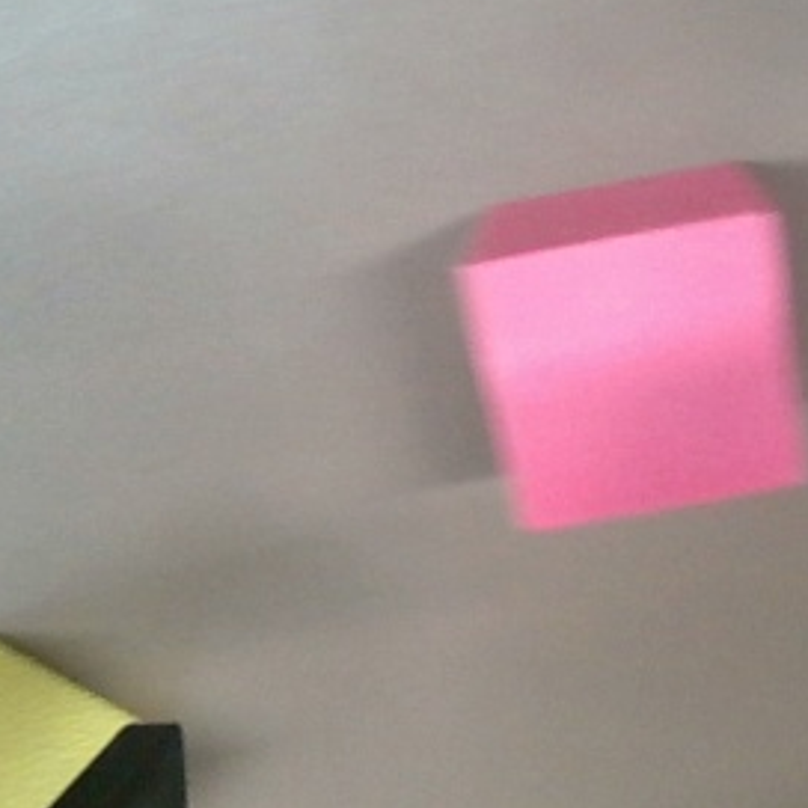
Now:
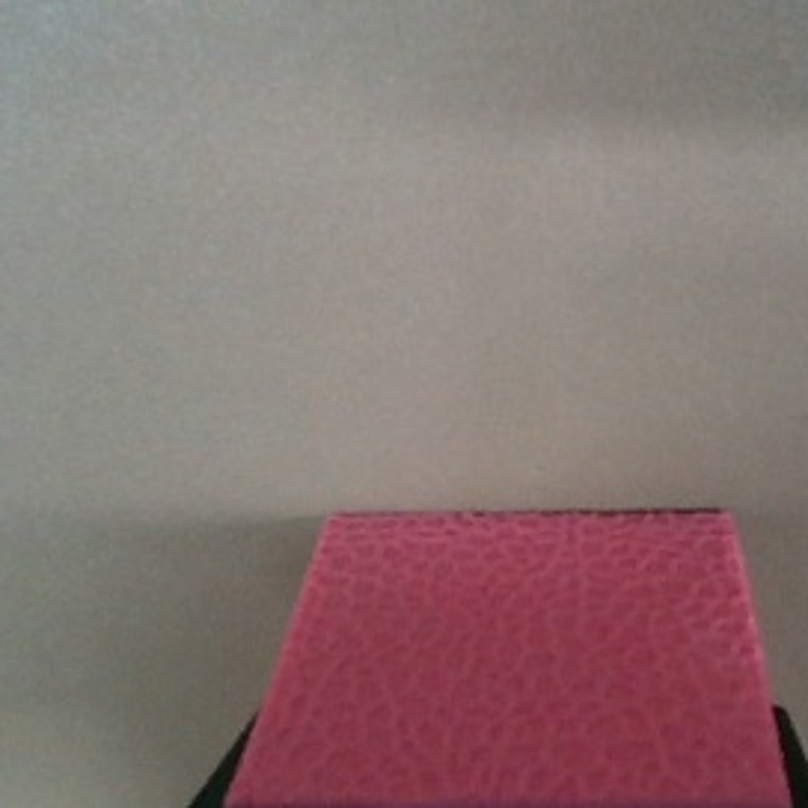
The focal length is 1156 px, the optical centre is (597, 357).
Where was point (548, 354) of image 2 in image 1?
[629, 74]
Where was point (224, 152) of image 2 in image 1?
[420, 2]
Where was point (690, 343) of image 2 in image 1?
[710, 43]
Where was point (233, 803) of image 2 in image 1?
on the gripper
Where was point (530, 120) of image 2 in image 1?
out of view
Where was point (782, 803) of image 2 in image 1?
on the gripper
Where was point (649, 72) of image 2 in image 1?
out of view
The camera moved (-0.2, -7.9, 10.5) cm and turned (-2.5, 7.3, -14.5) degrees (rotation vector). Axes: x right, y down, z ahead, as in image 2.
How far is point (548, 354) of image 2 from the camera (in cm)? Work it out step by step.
In image 1: (629, 74)
Lens distortion: small
Without the rotation = (629, 74) rotated by (2.5, -7.3, 14.5) degrees = (560, 19)
Shift in y = 19 − 354 = -335 px
Pixels from centre = 19 − 357 = -338 px
Depth = (focal length × move down − pixels from centre × move ahead) ÷ shift = (1156 × (-7.9) − (-338) × 10.5) ÷ (-335) = (-9132.4 − (-3549)) ÷ (-335) = -5583.4 ÷ (-335) = 16.7 cm
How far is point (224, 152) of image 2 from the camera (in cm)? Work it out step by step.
In image 1: (420, 2)
Lens distortion: small
Without the rotation = (420, 2) rotated by (2.5, -7.3, 14.5) degrees = (369, -116)
Shift in y = -116 − 152 = -268 px
Pixels from centre = -116 − 357 = -473 px
Depth = (focal length × move down − pixels from centre × move ahead) ÷ shift = (1156 × (-7.9) − (-473) × 10.5) ÷ (-268) = (-9132.4 − (-4966.5)) ÷ (-268) = -4165.9 ÷ (-268) = 15.5 cm
